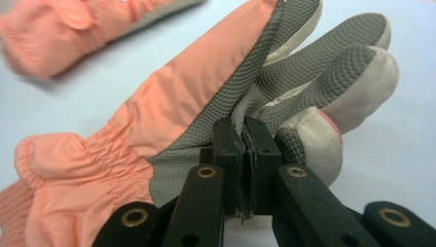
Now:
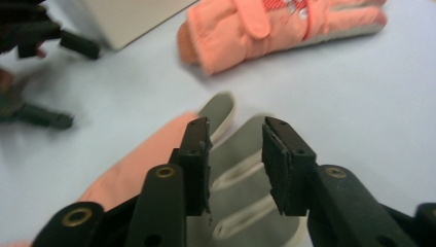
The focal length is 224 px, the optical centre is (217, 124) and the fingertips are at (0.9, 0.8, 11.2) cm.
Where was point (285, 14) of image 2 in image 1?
[103, 0]
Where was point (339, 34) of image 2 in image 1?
[167, 9]
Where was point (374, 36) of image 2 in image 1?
[204, 4]
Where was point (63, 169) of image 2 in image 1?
out of view
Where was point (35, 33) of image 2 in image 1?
out of view
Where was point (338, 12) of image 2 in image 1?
out of view
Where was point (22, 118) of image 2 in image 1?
out of view
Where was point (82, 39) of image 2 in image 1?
out of view
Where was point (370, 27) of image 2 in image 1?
out of view
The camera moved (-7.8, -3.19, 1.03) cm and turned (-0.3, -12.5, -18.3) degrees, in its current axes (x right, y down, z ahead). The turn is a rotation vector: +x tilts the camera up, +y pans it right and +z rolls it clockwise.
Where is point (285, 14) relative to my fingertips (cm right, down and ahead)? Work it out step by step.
Same point in image 1: (103, 0)
Lens distortion: small
With the camera's turn undone = (103, 0) rotated by (0.3, 12.5, 18.3) degrees = (199, -14)
Shift in x = 199 - 285 = -86 px
Pixels from centre = 199 - 217 = -18 px
Depth = (focal length × move right - pixels from centre × move ahead) / shift = (224 × (-7.8) - (-18) × 1.03) / (-86) = (-1747.2 - (-18.54)) / (-86) = -1728.66 / (-86) = 20.1 cm
Right of the camera = (x - centre x) × depth / focal length = (285 - 217) × 20.1 / 224 = 6.1 cm
Down from the camera = (y - centre y) × depth / focal length = (14 - 124) × 20.1 / 224 = -9.9 cm
Offset = (right, down, depth) - fingertips = (6.1, -9.9, 20.1) - (0.9, 0.8, 11.2) = (5.2, -10.7, 8.9) cm
Between the fingers? no
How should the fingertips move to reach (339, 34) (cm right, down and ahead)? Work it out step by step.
Same point in image 1: (167, 9)
Lens distortion: small
With the camera's turn undone = (167, 9) rotated by (0.3, 12.5, 18.3) degrees = (254, 6)
Shift in x = 254 - 339 = -85 px
Pixels from centre = 254 - 217 = 37 px
Depth = (focal length × move right - pixels from centre × move ahead) / shift = (224 × (-7.8) - 37 × 1.03) / (-85) = (-1747.2 - 38.11) / (-85) = -1785.31 / (-85) = 21.0 cm
Right of the camera ≈ 11.6 cm
Down from the camera ≈ -8.5 cm
Offset = (right, down, depth) - fingertips = (11.6, -8.5, 21.0) - (0.9, 0.8, 11.2) = (10.7, -9.3, 9.8) cm
Between the fingers? no
